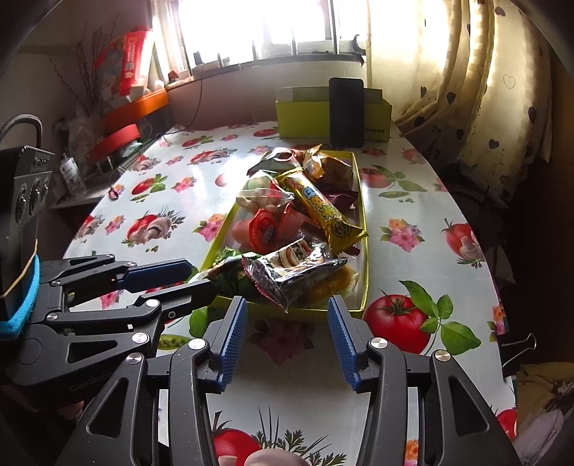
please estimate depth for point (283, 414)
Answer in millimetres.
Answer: Roughly 135 millimetres.
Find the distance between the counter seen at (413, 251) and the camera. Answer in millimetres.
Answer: Approximately 228 millimetres.
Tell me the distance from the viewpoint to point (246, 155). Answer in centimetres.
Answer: Estimated at 45.4 centimetres.
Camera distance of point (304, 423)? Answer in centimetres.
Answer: The camera is 12.8 centimetres from point (304, 423).
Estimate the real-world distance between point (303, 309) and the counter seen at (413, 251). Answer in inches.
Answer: I'd say 6.1 inches.
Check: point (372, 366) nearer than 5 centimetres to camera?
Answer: nope
